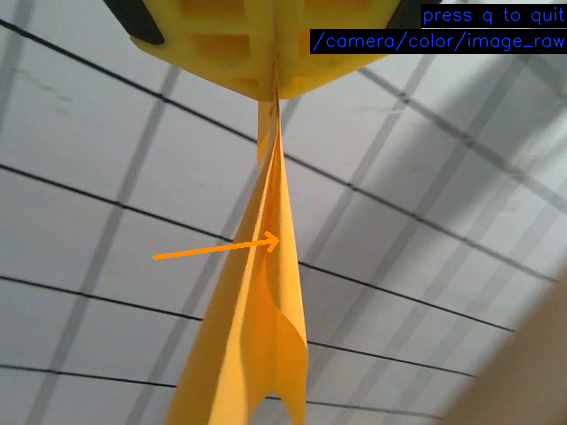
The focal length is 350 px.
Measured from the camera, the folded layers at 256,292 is 8.5 cm away.
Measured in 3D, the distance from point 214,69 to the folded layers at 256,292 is 5.1 cm.
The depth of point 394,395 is 54.8 cm.
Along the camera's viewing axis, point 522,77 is 36.8 cm out.
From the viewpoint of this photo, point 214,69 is 7.2 cm away.
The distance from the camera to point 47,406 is 36.9 cm.
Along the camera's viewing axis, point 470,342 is 54.8 cm out.
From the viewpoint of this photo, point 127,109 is 27.5 cm away.
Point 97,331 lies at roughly 34.9 cm from the camera.
